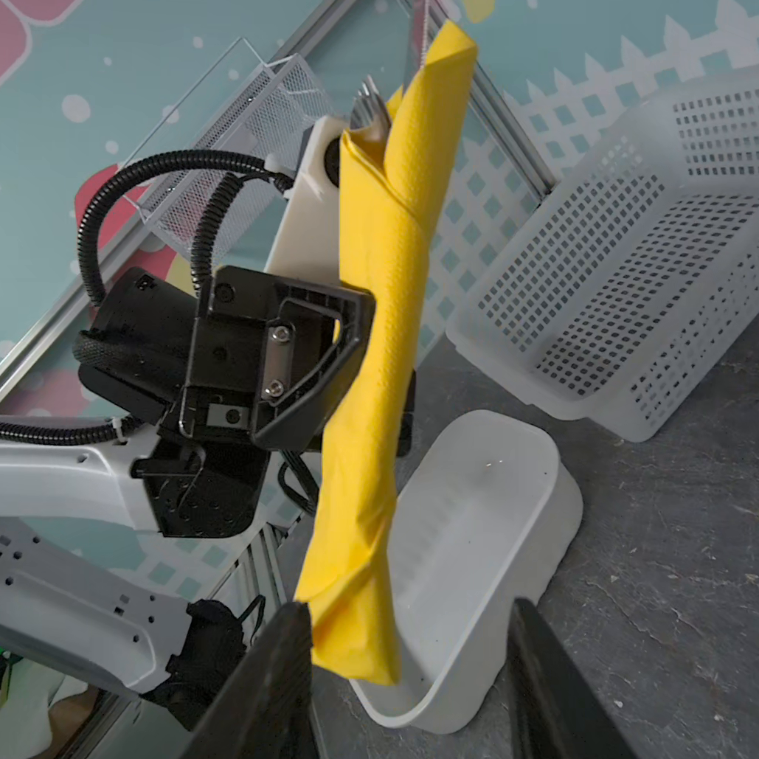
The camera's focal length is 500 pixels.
> Relative to the gripper, how far over to the left or right is the napkin seen at [386, 328]? Roughly is fine.
left: 4 millimeters
> how far ahead along the gripper direction is the napkin seen at [386, 328]
A: 68 millimeters B: 133 millimeters C: 260 millimeters D: 35 millimeters
A
